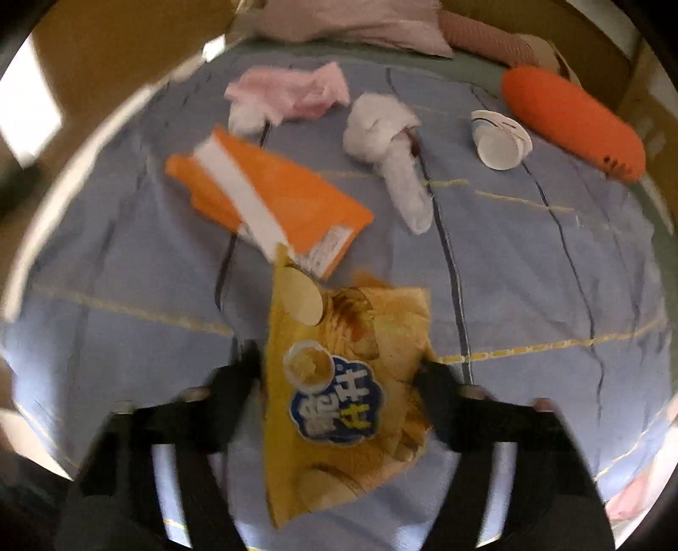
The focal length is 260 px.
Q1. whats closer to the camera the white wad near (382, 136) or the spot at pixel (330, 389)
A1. spot at pixel (330, 389)

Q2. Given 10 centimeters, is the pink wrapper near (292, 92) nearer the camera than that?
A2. no

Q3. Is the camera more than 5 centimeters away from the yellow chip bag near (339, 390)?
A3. yes

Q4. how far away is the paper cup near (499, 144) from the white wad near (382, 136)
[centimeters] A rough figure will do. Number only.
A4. 15

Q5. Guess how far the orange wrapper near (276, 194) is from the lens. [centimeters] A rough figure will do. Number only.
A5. 17

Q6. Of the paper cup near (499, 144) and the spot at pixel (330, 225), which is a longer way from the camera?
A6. paper cup near (499, 144)

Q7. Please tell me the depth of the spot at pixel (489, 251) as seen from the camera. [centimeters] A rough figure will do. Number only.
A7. 19

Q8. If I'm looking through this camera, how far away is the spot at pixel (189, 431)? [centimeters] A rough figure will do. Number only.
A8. 6

